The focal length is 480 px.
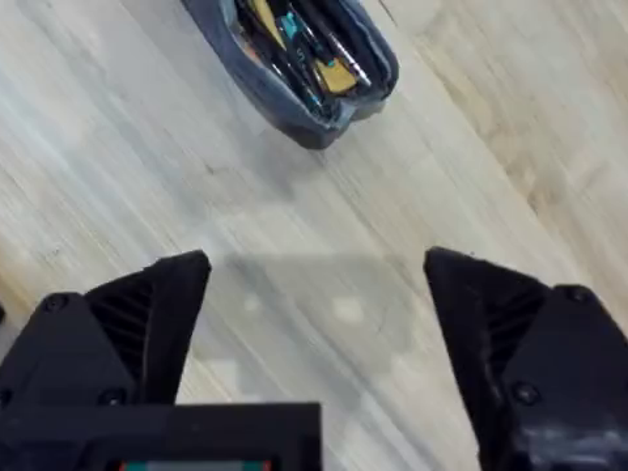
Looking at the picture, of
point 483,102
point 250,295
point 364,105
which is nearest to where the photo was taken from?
point 364,105

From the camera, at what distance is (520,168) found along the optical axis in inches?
17.49

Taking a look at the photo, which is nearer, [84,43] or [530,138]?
[84,43]

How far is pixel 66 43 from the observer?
15.11 inches

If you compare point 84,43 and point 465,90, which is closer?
point 84,43

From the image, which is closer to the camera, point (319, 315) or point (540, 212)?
point (319, 315)

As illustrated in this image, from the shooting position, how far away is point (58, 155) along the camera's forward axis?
0.39 metres

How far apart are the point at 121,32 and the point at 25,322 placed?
0.25 metres

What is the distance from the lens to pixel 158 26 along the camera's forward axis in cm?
39.4

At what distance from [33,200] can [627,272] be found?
1.767ft

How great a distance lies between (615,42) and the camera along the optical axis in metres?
0.46

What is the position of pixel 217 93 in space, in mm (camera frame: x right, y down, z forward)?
(-81, -120, 403)

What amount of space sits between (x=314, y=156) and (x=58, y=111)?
0.694ft

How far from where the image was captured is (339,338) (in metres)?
0.42

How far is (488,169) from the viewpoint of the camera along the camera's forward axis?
0.44 meters

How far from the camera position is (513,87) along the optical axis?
1.448ft

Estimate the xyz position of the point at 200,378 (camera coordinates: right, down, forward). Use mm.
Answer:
(-96, 121, 407)

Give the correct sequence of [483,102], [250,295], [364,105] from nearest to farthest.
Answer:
[364,105] → [250,295] → [483,102]

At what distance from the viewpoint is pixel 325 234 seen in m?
0.42

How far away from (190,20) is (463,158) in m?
0.27

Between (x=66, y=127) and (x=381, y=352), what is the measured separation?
1.073 feet

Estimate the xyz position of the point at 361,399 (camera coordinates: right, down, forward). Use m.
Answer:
(0.043, 0.146, 0.428)

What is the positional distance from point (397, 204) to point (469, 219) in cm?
6.9
